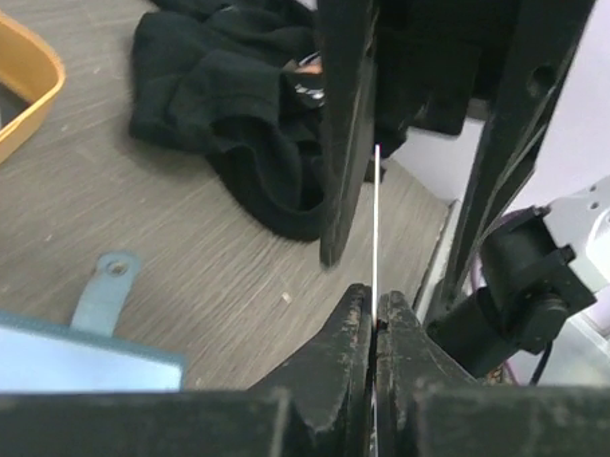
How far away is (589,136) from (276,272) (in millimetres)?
459

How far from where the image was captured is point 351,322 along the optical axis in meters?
0.11

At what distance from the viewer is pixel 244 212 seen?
1.570ft

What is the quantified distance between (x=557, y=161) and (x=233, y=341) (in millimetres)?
511

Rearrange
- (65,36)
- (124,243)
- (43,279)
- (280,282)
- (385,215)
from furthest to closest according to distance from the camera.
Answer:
1. (385,215)
2. (65,36)
3. (280,282)
4. (124,243)
5. (43,279)

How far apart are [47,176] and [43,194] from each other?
0.02 metres

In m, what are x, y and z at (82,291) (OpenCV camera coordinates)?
(-0.123, 0.035, 0.342)

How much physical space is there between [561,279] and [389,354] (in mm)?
350

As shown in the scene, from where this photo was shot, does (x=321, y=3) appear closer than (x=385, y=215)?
Yes

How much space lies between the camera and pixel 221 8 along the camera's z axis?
2.157ft

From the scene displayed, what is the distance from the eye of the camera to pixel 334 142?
200mm

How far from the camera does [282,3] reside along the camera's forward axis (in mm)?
727

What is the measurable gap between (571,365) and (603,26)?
1.280 ft

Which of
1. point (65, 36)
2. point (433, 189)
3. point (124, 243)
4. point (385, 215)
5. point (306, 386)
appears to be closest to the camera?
point (306, 386)

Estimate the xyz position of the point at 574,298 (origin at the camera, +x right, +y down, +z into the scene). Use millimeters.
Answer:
(201, 52, 408)

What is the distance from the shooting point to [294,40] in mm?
676

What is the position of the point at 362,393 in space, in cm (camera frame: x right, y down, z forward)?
(0.9, 2.5, 8.7)

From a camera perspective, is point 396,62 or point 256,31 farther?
point 256,31

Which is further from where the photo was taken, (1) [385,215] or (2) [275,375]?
(1) [385,215]

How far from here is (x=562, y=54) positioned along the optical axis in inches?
6.76

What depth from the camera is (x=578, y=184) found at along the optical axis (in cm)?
70.5

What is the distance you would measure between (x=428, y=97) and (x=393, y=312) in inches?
4.39

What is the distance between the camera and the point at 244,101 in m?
0.48
